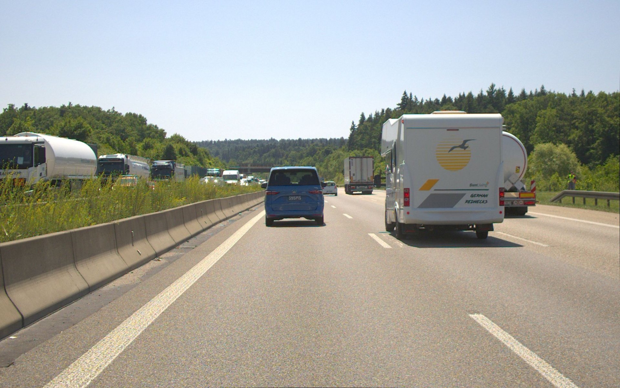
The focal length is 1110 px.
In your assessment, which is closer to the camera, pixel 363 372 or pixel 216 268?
pixel 363 372

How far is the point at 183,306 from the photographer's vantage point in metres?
13.0

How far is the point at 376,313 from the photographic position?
12180 mm

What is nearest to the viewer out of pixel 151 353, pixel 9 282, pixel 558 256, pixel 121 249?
pixel 151 353

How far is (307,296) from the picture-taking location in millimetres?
13995

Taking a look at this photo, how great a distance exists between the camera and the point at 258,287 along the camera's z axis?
1510 cm

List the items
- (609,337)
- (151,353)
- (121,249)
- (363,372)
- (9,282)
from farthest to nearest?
(121,249), (9,282), (609,337), (151,353), (363,372)

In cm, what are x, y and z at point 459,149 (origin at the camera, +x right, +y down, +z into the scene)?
(327, -87, 2382)

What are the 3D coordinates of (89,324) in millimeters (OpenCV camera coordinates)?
(-2240, 1373, 11363)

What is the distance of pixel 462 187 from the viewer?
23810 mm

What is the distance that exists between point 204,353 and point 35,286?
131 inches

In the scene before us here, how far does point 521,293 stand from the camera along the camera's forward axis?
1418 cm

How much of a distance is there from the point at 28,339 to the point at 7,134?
3596 centimetres

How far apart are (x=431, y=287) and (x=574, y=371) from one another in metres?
6.45

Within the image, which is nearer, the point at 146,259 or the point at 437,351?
the point at 437,351

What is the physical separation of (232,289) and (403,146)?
13612 mm

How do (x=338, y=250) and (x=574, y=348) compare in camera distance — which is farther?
(x=338, y=250)

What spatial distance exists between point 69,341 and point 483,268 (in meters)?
9.51

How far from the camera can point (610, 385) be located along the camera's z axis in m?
8.09

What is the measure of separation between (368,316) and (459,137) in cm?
1232

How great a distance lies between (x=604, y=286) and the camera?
591 inches

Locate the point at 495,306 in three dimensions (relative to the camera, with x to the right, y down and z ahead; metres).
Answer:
(2.20, 1.35, 12.95)

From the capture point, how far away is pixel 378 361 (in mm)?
9075
